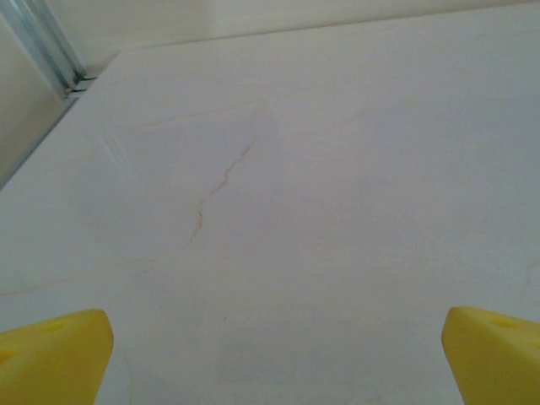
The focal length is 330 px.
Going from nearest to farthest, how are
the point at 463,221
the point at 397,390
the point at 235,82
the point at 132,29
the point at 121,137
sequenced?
the point at 397,390 < the point at 463,221 < the point at 121,137 < the point at 235,82 < the point at 132,29

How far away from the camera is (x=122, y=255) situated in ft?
0.67

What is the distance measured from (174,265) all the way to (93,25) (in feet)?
1.32

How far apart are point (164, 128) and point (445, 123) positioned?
0.759 feet

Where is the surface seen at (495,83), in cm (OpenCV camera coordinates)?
(18.6, -9.8, 27.1)

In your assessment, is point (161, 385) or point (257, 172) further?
point (257, 172)

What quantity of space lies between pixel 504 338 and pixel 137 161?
26.2 centimetres

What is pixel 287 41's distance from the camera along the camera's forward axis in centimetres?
38.7

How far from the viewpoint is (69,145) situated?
30.3cm

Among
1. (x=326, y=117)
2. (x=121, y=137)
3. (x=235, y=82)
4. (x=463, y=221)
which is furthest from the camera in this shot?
(x=235, y=82)

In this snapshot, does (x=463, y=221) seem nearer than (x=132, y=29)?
Yes

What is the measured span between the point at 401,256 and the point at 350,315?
0.04 m

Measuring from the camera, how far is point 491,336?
0.241 feet

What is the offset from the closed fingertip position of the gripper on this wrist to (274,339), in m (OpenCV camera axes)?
(0.000, 0.030, 0.063)

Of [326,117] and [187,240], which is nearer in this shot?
[187,240]

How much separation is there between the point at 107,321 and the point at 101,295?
0.351 feet

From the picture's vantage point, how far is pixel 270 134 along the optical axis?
0.27 metres

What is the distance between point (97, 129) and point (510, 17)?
0.44 metres

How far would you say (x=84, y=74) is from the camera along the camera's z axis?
1.553ft

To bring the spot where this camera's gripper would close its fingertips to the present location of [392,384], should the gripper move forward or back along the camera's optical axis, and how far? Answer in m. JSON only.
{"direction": "forward", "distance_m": 0.044}

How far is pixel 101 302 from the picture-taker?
18.5 centimetres

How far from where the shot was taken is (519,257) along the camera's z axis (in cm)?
16.6

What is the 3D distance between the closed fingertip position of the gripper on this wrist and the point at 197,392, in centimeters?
8.0

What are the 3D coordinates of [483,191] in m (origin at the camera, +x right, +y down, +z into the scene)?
(0.129, -0.007, 0.198)

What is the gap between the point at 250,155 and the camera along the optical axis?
9.97 inches

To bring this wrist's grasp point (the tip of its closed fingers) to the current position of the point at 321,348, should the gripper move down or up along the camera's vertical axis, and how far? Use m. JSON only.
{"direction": "down", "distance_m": 0.032}

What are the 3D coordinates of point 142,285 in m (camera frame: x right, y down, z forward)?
(-0.073, 0.048, 0.188)
